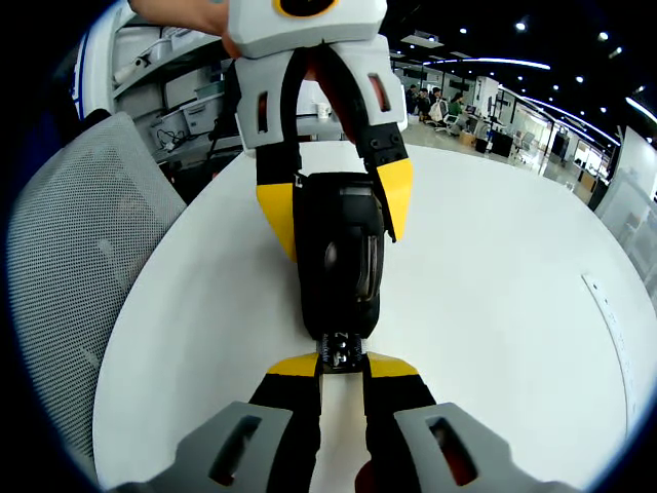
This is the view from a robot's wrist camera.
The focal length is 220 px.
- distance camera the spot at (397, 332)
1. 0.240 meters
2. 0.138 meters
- 2
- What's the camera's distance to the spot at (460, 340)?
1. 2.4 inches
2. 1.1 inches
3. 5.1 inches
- 3
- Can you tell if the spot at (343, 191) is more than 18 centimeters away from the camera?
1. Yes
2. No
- 2
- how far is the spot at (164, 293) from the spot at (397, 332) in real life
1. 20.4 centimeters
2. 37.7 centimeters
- 1
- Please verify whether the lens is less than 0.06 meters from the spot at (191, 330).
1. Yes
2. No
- 2
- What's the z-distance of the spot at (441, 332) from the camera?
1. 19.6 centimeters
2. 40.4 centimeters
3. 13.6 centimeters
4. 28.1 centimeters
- 3
